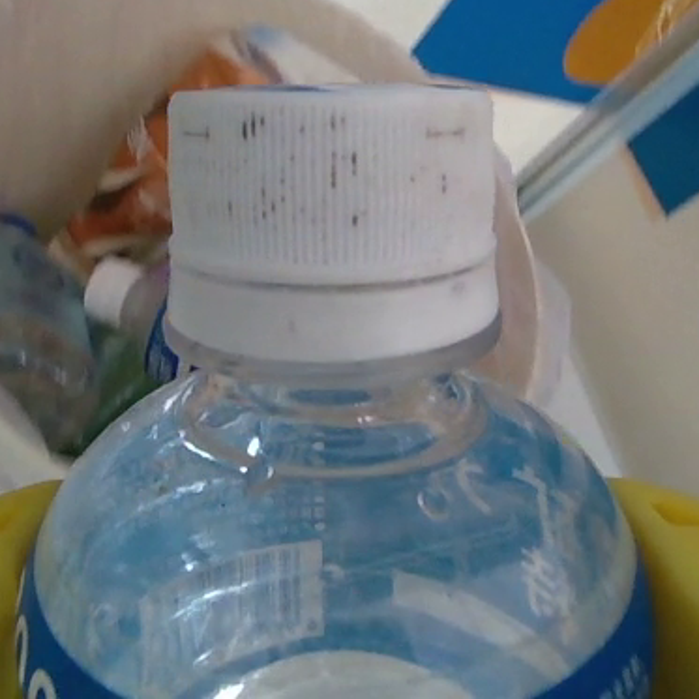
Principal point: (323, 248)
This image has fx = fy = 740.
pos of the Pocari Sweat bottle relative to cam, x forward, y left, z up, in centimetres Answer: (5.7, -0.1, -2.1)
What is the camera-relative position of the white label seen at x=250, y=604, in centimetres, with the axes x forward, y left, z up? Answer: (5.3, 0.5, -2.6)
